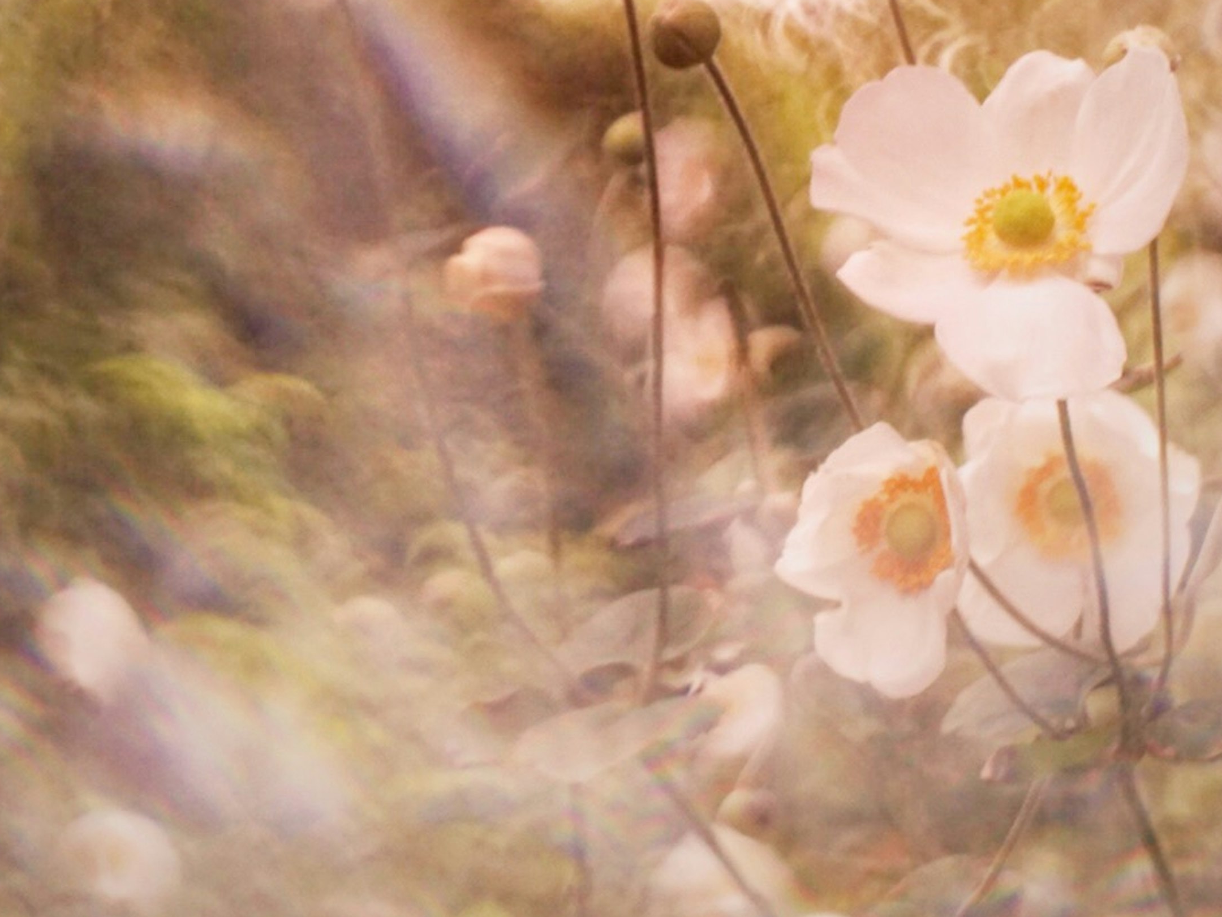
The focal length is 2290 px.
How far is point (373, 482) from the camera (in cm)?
35.5
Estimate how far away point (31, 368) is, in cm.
35.6
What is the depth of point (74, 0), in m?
0.361
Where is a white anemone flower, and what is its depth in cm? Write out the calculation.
Position in the image: (1010, 208)
Endpoints: (845, 278), (1188, 135)
Span in pixels = √((1188 − 845)² + (278 − 135)²) = 372 px
Physical span ≈ 5.5 cm
Distance = focal length × physical span ÷ span in pixels = 2290 × 5.5 ÷ 372 = 33.9 cm
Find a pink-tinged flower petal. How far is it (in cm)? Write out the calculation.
Position in the image: (1130, 150)
Endpoints: (1119, 252), (1140, 47)
Span in pixels = √((1140 − 1119)² + (252 − 47)²) = 206 px
Physical span ≈ 3.0 cm
Distance = focal length × physical span ÷ span in pixels = 2290 × 3.0 ÷ 206 = 33.3 cm
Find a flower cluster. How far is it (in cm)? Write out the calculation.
Position in the image: (1025, 341)
Endpoints: (921, 686), (1038, 54)
Span in pixels = √((1038 − 921)² + (686 − 54)²) = 643 px
Physical span ≈ 9.6 cm
Distance = focal length × physical span ÷ span in pixels = 2290 × 9.6 ÷ 643 = 34.2 cm
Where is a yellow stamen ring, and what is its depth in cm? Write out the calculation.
Position in the image: (1028, 226)
Endpoints: (964, 245), (1091, 206)
Span in pixels = √((1091 − 964)² + (245 − 206)²) = 133 px
Physical span ≈ 1.9 cm
Distance = focal length × physical span ÷ span in pixels = 2290 × 1.9 ÷ 133 = 32.7 cm
